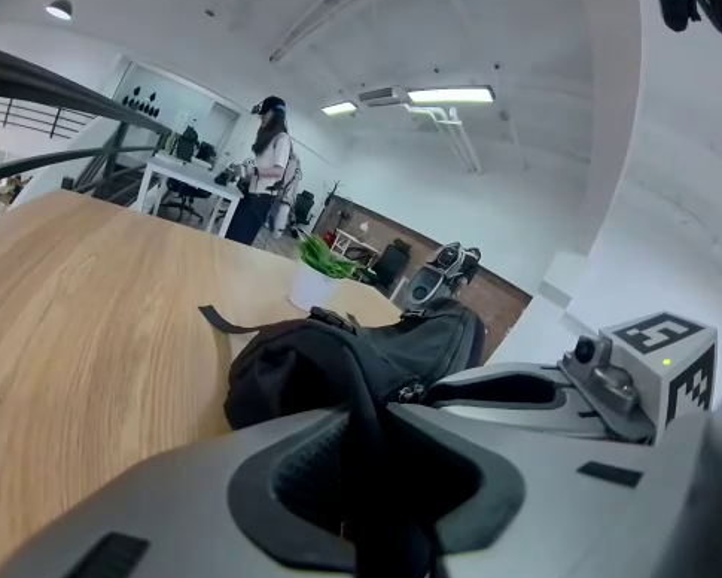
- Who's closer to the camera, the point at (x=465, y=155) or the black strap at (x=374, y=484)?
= black strap at (x=374, y=484)
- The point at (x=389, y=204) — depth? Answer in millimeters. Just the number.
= 4188
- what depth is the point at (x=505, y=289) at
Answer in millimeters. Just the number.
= 2686
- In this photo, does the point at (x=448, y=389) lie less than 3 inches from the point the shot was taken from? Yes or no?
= no
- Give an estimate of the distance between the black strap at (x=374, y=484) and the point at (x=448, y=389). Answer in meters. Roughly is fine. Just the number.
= 0.08
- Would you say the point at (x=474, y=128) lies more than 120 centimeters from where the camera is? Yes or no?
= yes
